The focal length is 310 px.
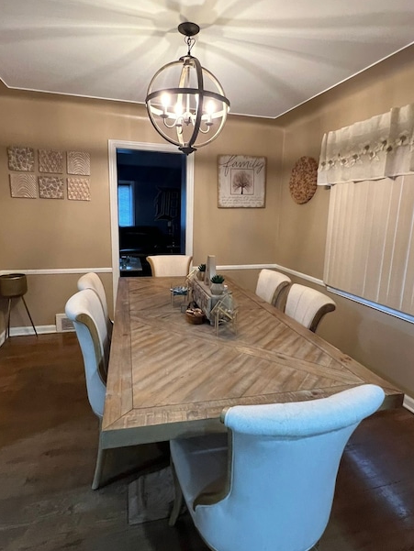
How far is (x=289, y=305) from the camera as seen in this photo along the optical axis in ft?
6.94

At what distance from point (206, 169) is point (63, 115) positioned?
5.26 ft

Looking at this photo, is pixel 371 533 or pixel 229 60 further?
pixel 229 60

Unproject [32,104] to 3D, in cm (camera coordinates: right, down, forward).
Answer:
(-174, -172, 310)

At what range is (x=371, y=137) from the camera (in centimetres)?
246

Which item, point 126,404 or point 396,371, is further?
point 396,371

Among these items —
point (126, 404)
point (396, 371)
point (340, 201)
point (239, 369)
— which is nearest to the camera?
point (126, 404)

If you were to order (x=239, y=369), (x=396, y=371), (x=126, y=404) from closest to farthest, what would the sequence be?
1. (x=126, y=404)
2. (x=239, y=369)
3. (x=396, y=371)

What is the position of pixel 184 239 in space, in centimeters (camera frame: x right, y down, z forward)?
(-29, -46, 397)

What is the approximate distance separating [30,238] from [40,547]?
110 inches

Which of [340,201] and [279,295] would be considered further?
[340,201]

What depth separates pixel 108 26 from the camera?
1817 mm

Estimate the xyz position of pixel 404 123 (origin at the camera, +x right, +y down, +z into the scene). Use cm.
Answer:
(140, -108, 218)

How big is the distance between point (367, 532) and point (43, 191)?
12.1 feet

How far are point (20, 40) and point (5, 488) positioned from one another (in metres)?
2.65

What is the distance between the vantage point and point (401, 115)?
7.25ft

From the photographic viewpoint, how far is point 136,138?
11.2 ft

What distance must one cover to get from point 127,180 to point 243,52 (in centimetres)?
483

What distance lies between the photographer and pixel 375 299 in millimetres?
2536

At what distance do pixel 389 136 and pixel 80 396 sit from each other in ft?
9.91

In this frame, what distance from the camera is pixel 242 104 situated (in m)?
3.12

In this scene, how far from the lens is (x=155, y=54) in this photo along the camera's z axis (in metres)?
2.17

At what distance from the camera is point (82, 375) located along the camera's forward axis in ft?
8.70
